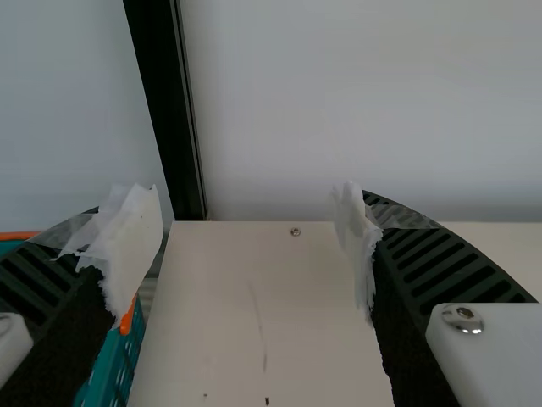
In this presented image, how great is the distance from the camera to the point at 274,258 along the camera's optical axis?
1.394 feet

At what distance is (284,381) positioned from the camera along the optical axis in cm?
32.3

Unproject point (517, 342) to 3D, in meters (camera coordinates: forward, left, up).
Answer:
(0.061, -0.046, -0.027)

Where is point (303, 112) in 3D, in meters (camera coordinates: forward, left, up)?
(0.417, -0.041, 0.108)

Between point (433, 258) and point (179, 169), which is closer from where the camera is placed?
point (433, 258)

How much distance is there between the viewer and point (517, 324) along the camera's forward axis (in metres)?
0.064

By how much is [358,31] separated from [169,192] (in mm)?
296

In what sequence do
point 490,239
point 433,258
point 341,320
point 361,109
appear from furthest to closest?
point 490,239
point 361,109
point 341,320
point 433,258

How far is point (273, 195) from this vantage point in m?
0.504

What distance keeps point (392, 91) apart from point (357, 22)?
9.5 centimetres

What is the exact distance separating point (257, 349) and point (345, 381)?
0.094 m

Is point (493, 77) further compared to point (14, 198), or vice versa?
point (14, 198)

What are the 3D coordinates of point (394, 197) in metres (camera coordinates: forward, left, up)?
(0.512, -0.191, 0.000)

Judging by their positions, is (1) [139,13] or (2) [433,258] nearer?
(2) [433,258]

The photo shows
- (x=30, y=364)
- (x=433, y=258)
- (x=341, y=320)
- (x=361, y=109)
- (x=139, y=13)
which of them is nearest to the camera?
(x=30, y=364)

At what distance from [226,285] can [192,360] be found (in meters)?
0.090

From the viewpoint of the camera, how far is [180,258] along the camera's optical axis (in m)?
0.420

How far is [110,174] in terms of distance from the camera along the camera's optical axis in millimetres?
476

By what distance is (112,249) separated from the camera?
9.3 centimetres

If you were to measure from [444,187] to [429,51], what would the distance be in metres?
0.215

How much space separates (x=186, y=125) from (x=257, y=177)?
0.480 ft

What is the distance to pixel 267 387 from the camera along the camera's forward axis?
31.9 cm

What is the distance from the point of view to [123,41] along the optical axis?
0.359 metres
